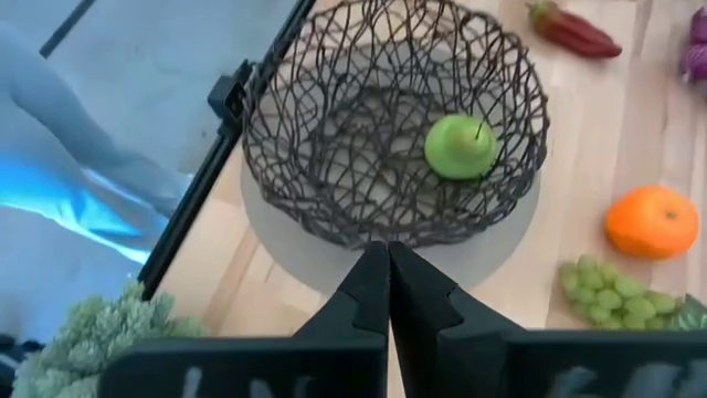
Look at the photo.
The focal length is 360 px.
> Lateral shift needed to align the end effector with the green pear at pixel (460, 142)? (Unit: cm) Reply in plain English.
Estimate: 10.2 cm to the right.
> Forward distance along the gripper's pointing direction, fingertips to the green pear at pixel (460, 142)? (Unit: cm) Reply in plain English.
Still 27.6 cm.
